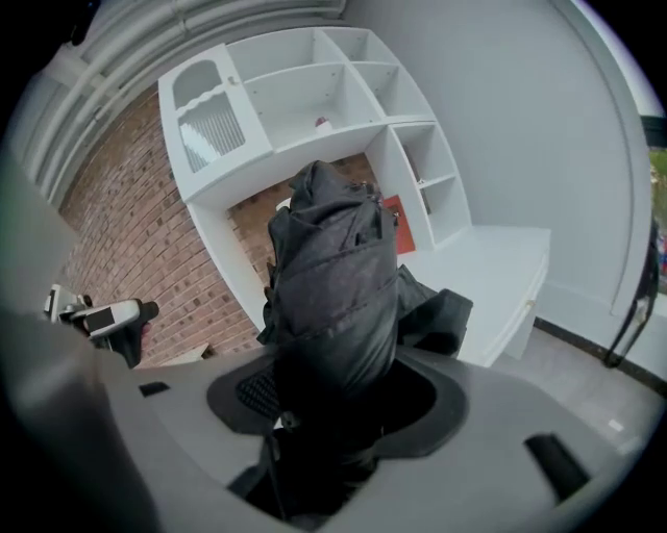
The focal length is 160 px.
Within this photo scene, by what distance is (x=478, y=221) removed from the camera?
25.09 inches

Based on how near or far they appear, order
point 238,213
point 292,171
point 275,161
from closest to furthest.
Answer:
point 275,161, point 292,171, point 238,213

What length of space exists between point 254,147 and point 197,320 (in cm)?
92.0

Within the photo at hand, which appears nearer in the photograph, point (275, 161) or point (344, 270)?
point (344, 270)

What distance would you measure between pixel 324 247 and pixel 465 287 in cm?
42.9

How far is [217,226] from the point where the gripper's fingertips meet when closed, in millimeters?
584

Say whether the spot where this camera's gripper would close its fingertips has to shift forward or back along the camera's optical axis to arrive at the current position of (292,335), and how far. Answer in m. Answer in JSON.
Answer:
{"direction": "back", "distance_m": 0.024}

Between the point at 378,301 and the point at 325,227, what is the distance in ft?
0.165

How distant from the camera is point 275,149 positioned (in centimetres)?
37.4

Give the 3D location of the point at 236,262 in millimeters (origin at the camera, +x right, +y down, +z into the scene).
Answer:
(-361, -11, 509)

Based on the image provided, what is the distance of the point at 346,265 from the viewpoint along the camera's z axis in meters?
0.081

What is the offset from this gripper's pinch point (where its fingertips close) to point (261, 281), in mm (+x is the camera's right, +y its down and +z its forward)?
(-343, 20, 580)

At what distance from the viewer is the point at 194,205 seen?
361 mm

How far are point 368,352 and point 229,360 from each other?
0.243 feet

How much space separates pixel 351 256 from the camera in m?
0.082

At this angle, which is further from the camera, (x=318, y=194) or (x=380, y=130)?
(x=380, y=130)

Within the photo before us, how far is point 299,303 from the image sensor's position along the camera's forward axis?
3.25 inches

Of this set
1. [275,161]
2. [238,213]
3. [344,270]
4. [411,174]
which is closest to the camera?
[344,270]

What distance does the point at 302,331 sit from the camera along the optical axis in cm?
8.0

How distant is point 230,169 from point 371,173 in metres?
0.678

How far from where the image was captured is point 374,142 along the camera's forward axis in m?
0.552

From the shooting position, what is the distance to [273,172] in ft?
1.621

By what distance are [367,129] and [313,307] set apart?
0.631 m

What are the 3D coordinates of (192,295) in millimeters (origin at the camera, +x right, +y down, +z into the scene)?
(-777, 157, 665)

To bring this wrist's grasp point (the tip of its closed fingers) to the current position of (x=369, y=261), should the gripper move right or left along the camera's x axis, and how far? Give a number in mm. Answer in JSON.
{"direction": "right", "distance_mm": 25}

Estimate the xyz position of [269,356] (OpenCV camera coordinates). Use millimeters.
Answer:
(-39, 53, 81)

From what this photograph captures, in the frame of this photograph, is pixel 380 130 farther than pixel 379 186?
No
